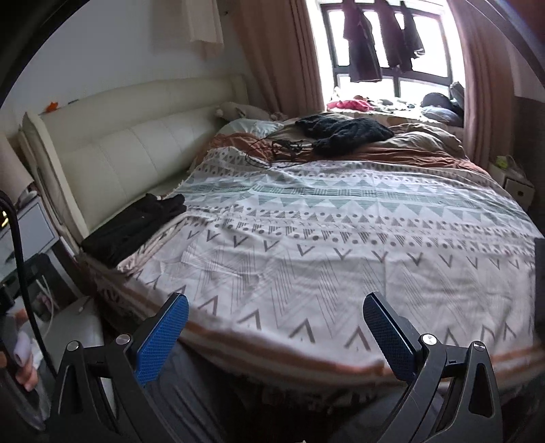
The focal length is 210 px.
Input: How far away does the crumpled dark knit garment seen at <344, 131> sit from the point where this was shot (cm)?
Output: 98.7 cm
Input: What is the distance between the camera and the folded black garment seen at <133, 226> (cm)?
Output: 47.6 cm
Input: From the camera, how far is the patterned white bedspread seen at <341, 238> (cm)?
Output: 46.4 cm
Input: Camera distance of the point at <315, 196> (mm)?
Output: 685 mm
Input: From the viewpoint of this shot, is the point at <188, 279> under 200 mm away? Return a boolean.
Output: false
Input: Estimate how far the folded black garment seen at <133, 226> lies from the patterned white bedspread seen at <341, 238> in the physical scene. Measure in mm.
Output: 536 mm
